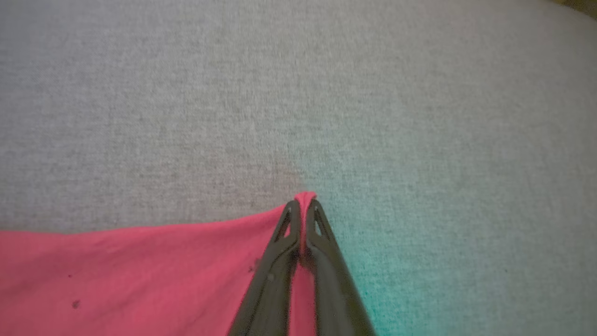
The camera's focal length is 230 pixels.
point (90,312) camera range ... 96 mm
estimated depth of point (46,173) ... 111 mm
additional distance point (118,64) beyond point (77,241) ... 32 mm
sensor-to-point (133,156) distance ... 117 mm
